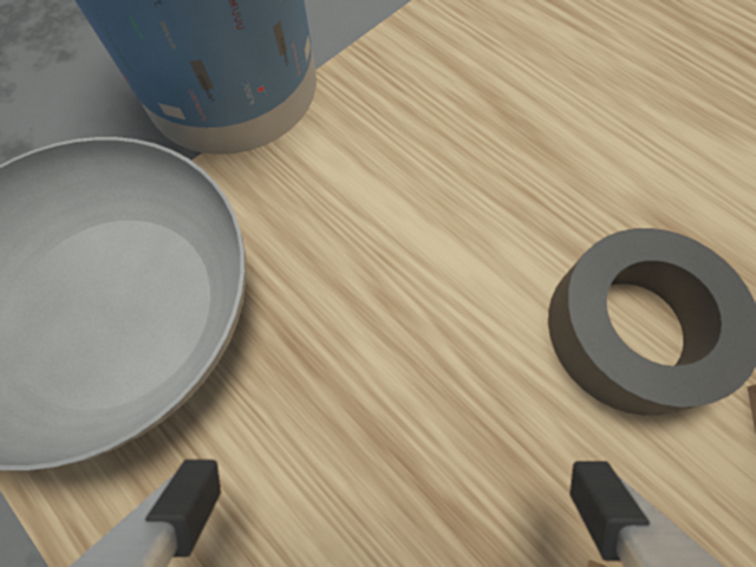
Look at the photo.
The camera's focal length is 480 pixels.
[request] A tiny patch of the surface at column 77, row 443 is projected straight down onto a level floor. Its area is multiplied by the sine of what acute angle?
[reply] 39 deg.
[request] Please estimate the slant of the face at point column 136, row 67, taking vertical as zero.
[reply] 0 deg.
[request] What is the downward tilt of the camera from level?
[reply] 68 deg.
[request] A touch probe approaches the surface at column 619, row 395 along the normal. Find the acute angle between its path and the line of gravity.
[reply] 90 deg.
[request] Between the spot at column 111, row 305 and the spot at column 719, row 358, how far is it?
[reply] 7 inches.
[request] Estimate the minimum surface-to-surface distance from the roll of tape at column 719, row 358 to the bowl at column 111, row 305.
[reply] 4 inches.
